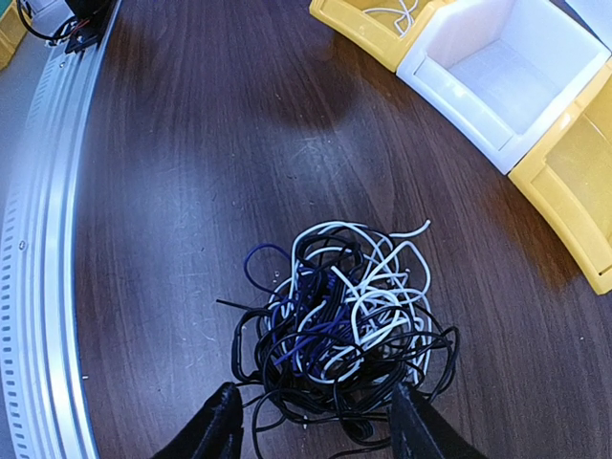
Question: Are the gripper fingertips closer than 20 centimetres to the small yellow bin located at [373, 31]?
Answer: no

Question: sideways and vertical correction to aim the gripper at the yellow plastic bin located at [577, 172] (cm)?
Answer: right 24.3 centimetres, up 4.2 centimetres

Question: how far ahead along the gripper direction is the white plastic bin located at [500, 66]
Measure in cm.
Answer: 25.1 centimetres

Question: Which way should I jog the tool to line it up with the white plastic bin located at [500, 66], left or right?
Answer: right

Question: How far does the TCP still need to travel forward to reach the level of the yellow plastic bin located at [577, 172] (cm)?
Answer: 16.5 centimetres

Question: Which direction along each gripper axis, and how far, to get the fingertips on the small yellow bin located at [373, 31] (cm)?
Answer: right 5.1 centimetres, up 14.5 centimetres, forward 22.6 centimetres

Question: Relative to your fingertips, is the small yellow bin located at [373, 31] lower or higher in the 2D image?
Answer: higher

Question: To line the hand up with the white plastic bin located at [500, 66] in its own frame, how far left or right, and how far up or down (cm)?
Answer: right 19.4 centimetres, up 13.2 centimetres

